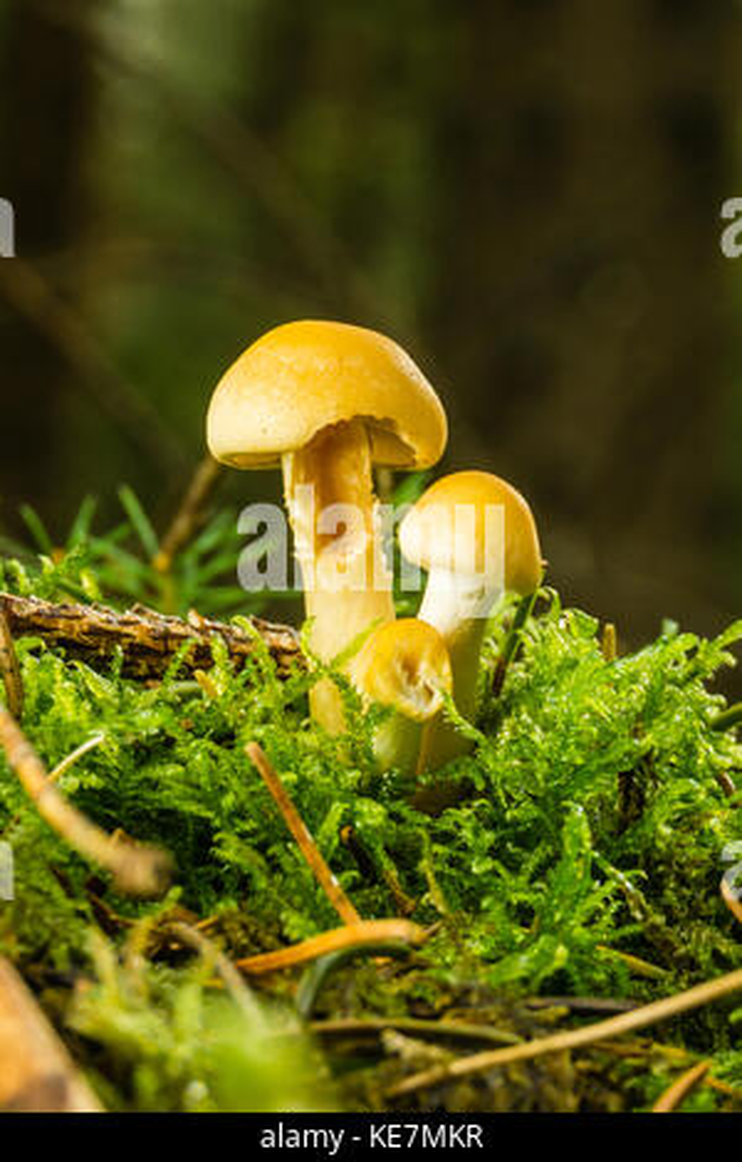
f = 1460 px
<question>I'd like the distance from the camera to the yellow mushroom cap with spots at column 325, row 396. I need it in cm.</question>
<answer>21.3 cm</answer>
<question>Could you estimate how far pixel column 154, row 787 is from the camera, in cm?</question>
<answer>20.4 cm</answer>
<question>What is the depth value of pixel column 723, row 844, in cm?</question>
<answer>21.3 cm</answer>
